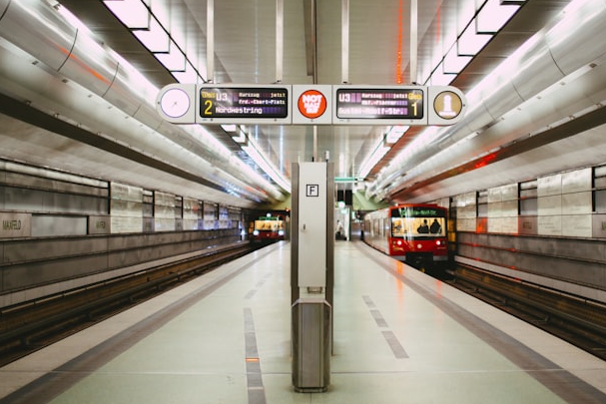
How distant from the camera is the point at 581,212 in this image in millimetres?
10659

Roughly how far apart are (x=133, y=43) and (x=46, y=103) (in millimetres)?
2113

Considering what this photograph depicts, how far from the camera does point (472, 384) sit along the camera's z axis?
5.19 m

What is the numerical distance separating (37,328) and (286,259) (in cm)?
1366

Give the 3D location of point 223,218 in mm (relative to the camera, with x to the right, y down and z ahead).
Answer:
(-4726, 1005, 34055)

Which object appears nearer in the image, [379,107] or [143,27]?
[379,107]

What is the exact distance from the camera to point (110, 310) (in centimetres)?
1361

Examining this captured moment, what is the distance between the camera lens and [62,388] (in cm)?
547

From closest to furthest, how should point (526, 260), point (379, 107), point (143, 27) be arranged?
point (379, 107)
point (143, 27)
point (526, 260)

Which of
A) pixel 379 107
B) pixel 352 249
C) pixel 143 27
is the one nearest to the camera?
pixel 379 107

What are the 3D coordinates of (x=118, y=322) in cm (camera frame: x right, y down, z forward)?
(-278, 184, 879)

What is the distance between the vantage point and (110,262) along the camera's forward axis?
1556 cm

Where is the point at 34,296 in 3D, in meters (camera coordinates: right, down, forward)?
(-5.19, 1.84, 11.45)

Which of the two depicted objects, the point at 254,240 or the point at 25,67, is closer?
the point at 25,67

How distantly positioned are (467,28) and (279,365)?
5.33 meters

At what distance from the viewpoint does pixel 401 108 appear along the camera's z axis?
240 inches

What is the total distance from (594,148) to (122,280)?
14.1 m

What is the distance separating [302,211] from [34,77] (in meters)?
3.53

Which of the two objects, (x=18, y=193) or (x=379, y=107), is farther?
(x=18, y=193)

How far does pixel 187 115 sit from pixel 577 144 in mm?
6438

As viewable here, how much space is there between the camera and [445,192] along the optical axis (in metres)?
20.8

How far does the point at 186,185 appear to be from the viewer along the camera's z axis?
19.4m

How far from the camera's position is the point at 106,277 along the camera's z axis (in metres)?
15.3
